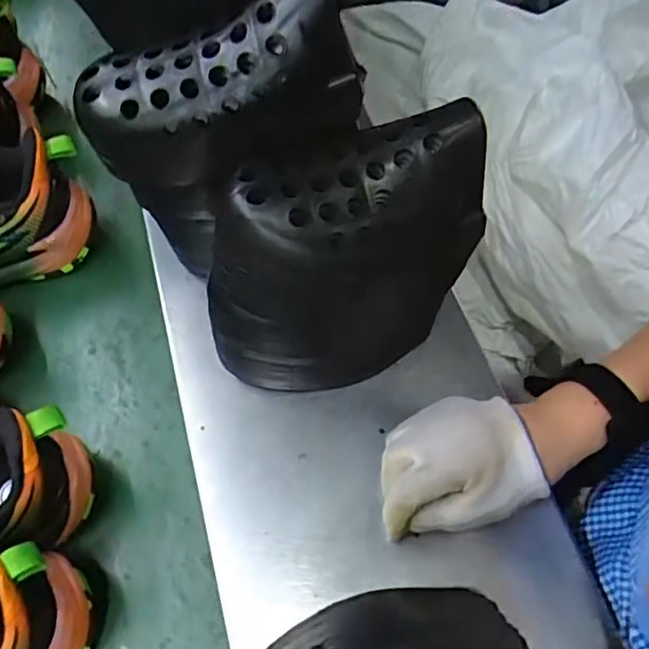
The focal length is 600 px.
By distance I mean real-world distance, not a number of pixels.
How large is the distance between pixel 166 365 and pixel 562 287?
0.400 m

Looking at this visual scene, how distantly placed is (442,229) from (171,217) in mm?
190

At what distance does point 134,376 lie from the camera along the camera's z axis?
0.505m

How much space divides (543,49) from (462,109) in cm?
38.3

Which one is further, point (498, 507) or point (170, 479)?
point (170, 479)

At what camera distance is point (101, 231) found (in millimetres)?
577

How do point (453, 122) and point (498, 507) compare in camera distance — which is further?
point (498, 507)

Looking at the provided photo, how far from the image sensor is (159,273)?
50.5 cm

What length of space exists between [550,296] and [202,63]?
439 millimetres

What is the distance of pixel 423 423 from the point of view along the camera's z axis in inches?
16.02

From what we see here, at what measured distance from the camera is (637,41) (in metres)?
0.758

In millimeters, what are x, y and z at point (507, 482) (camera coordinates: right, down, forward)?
(115, 99, 374)

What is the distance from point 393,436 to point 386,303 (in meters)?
0.094

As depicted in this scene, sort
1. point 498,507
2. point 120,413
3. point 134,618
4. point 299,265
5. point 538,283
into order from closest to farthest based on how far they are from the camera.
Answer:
point 299,265, point 498,507, point 134,618, point 120,413, point 538,283

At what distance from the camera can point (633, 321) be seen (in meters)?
0.604

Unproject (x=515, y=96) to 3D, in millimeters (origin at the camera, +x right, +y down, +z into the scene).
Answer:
(196, -233, 611)

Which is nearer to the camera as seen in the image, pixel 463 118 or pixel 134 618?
pixel 463 118

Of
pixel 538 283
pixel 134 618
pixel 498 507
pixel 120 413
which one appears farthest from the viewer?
pixel 538 283

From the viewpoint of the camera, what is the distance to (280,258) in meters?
0.333

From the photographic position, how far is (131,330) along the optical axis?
1.750 feet

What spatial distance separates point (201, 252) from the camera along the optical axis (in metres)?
0.467

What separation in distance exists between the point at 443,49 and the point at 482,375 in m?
0.449

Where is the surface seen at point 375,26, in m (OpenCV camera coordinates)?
(0.077, -0.452, 0.905)
